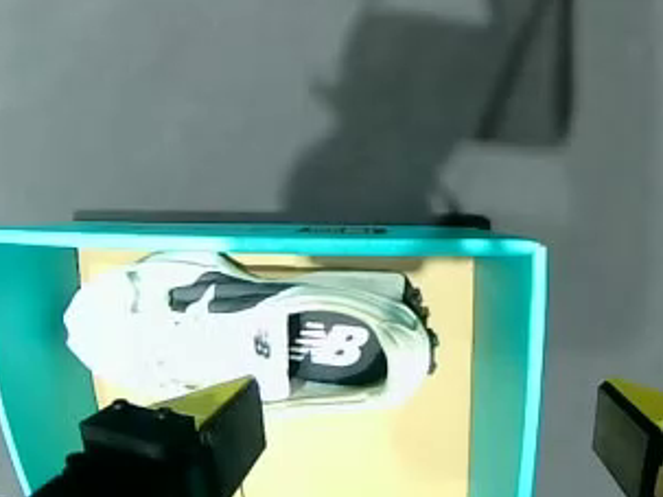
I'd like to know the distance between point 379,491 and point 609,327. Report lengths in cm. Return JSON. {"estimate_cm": 26.0}
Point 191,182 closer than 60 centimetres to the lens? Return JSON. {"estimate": true}
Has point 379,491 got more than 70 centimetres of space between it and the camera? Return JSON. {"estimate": false}
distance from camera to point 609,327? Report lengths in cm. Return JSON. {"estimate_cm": 35.9}
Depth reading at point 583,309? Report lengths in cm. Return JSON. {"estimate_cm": 36.0}
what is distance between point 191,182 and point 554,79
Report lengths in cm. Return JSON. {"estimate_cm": 32.2}
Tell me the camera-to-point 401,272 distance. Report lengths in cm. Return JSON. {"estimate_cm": 36.6}
